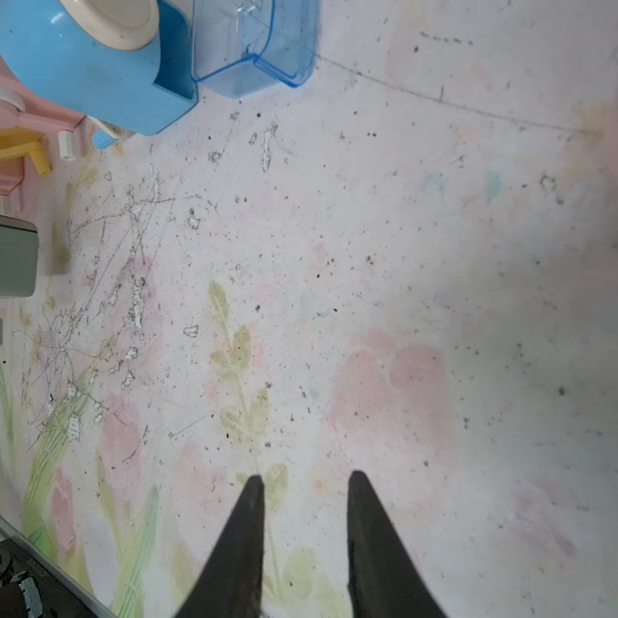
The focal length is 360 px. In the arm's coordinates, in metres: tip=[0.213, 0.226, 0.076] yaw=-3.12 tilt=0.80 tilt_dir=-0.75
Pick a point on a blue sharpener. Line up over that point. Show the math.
Blue sharpener: pixel (78, 55)
Where the gripper would land: (397, 431)
Error right in the image ≈ -0.123 m
Error up in the image ≈ 0.155 m
Image right, in the arm's axes = (cos(yaw), sin(yaw)) = (cos(-3.12), sin(-3.12)) = (-1.000, -0.022)
Image up, in the arm's axes = (-sin(yaw), cos(yaw)) = (0.022, -1.000)
Move = error right × image right + error up × image up = -0.123 × (-1.000, -0.022) + 0.155 × (0.022, -1.000) = (0.126, -0.152) m
Target = tip + move = (0.213, 0.226) + (0.126, -0.152) = (0.339, 0.074) m
Distance to move = √(0.126² + (-0.152)²) = 0.197 m
Already lined up (within 0.02 m)? 0.197 ≥ 0.02, so no
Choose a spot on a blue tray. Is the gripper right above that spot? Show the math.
Blue tray: pixel (256, 28)
Where the gripper would land: (397, 431)
Error right in the image ≈ -0.071 m
Error up in the image ≈ 0.184 m
Image right, in the arm's axes = (cos(yaw), sin(yaw)) = (cos(-3.12), sin(-3.12)) = (-1.000, -0.022)
Image up, in the arm's axes = (-sin(yaw), cos(yaw)) = (0.022, -1.000)
Move = error right × image right + error up × image up = -0.071 × (-1.000, -0.022) + 0.184 × (0.022, -1.000) = (0.075, -0.182) m
Target = tip + move = (0.213, 0.226) + (0.075, -0.182) = (0.288, 0.044) m
Distance to move = √(0.075² + (-0.182)²) = 0.197 m
Lined up (within 0.02 m)? 0.197 ≥ 0.02, so no
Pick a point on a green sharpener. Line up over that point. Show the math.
Green sharpener: pixel (8, 262)
Where the gripper would land: (397, 431)
Error right in the image ≈ -0.287 m
Error up in the image ≈ 0.079 m
Image right, in the arm's axes = (cos(yaw), sin(yaw)) = (cos(-3.12), sin(-3.12)) = (-1.000, -0.022)
Image up, in the arm's axes = (-sin(yaw), cos(yaw)) = (0.022, -1.000)
Move = error right × image right + error up × image up = -0.287 × (-1.000, -0.022) + 0.079 × (0.022, -1.000) = (0.289, -0.073) m
Target = tip + move = (0.213, 0.226) + (0.289, -0.073) = (0.502, 0.153) m
Distance to move = √(0.289² + (-0.073)²) = 0.298 m
Already lined up (within 0.02 m)? 0.298 ≥ 0.02, so no
